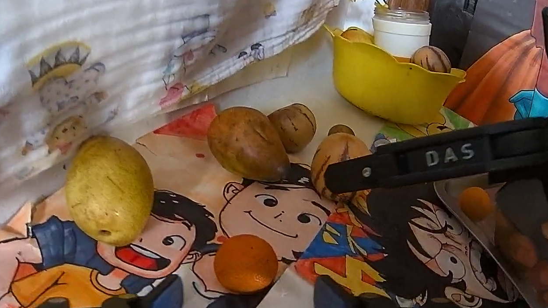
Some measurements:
- Where the brown fruit seen at (244,140) is the reference, is the cartoon drawing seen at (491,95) right or left of it in the photo?
= right
- Move the cartoon-print white cloth seen at (44,19), not the camera: which way, horizontally, gets it centred in the image?
= right
- Judging by depth from the camera, is the cartoon-print white cloth seen at (44,19) closer or farther than the white jar?
= closer
